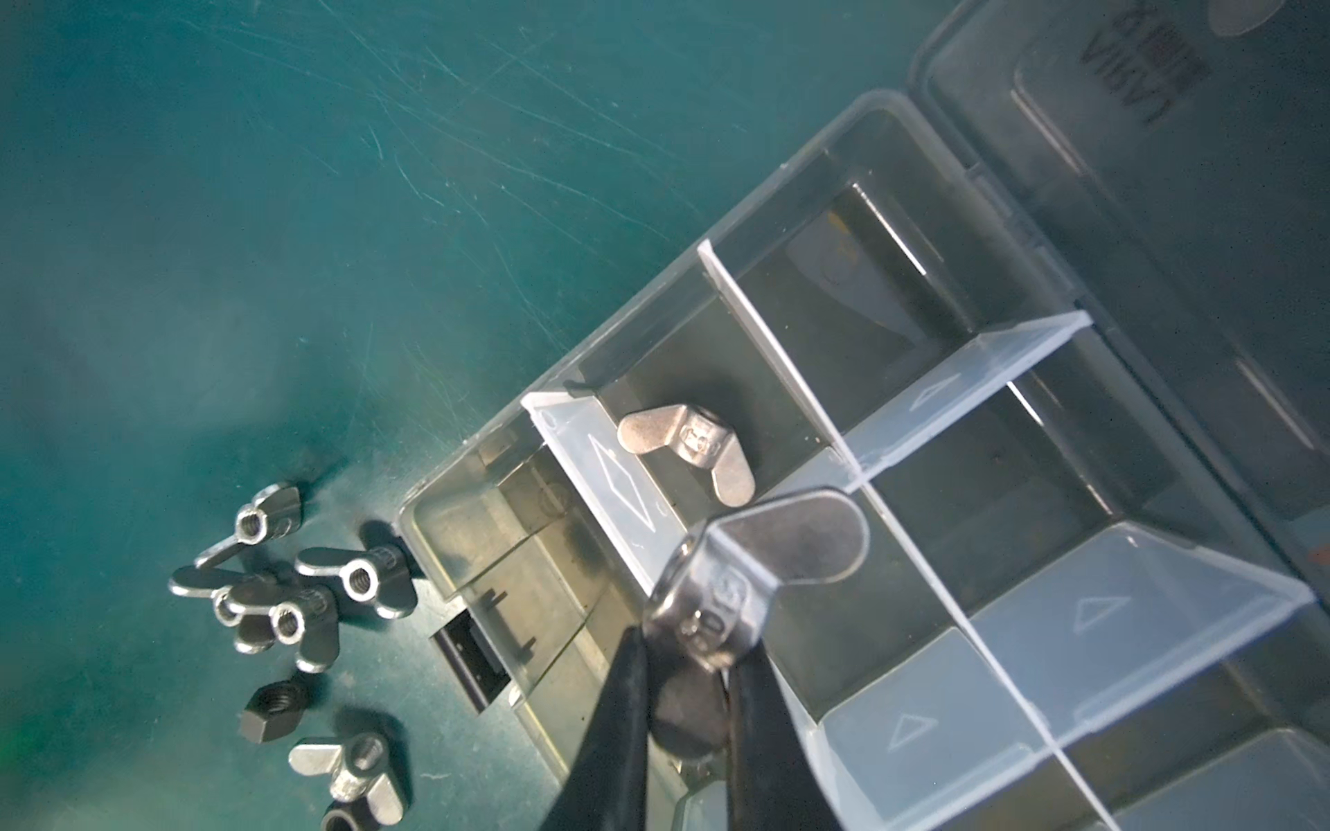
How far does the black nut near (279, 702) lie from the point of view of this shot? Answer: I'd estimate 21.7 centimeters.
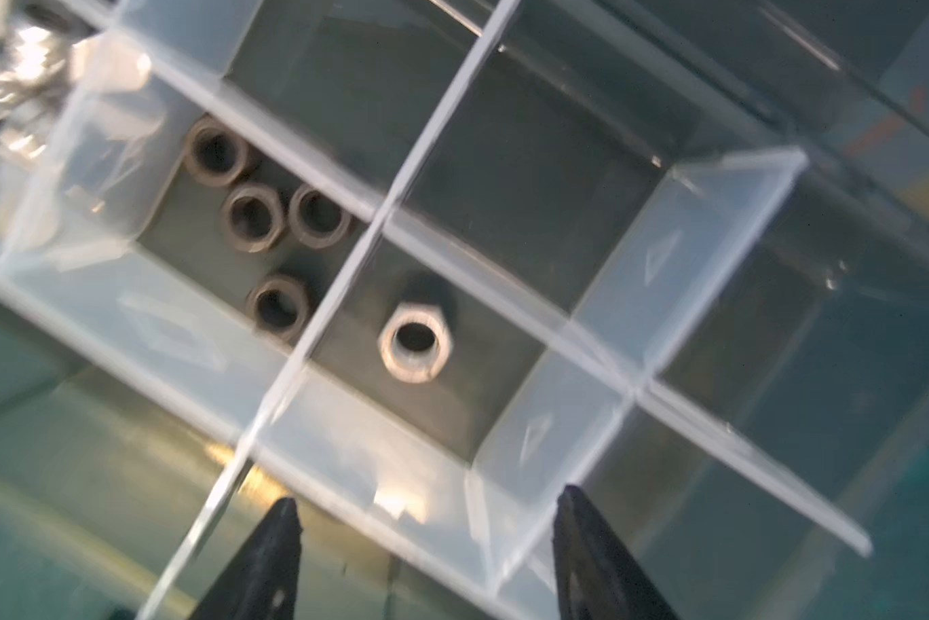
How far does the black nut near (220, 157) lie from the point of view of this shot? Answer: I'd estimate 15.6 centimeters.
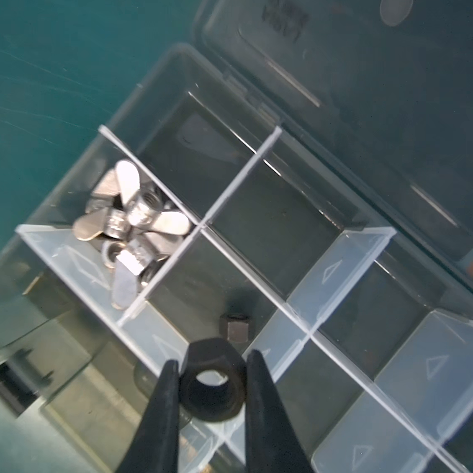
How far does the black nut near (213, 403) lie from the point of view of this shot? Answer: I'd estimate 8.5 centimeters.
